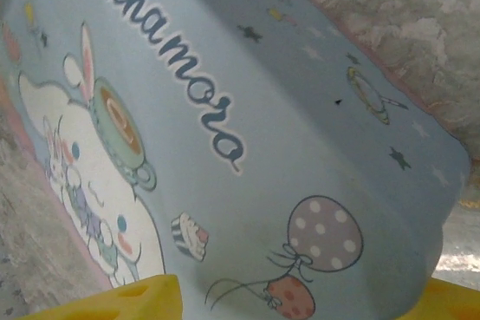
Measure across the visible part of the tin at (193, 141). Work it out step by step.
Real size ~ 13.5 cm
Edges: (78, 234), (336, 27)
Size in the image = sqrt((336 - 78)**2 + (234 - 27)**2) = 331 px
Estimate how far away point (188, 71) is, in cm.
7.9
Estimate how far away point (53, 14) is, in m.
0.109
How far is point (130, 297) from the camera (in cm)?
7.7
